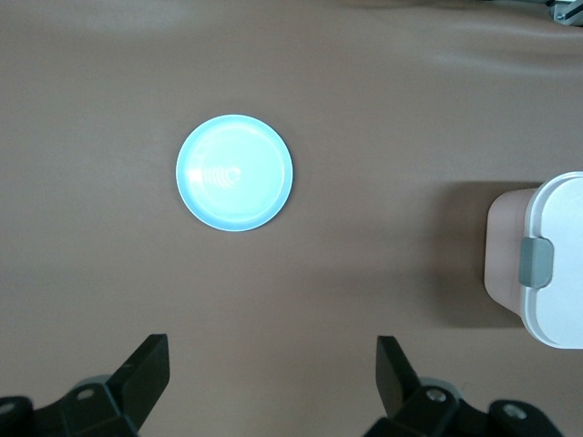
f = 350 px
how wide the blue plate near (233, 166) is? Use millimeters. Around 185mm across.
